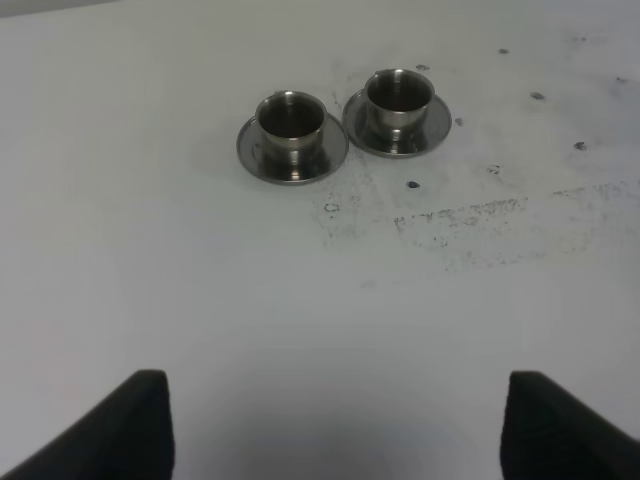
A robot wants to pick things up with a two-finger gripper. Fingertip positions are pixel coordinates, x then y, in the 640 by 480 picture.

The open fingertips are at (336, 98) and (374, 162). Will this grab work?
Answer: No

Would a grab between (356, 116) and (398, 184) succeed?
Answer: No

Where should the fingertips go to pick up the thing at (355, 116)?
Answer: [[346, 113], [447, 111]]

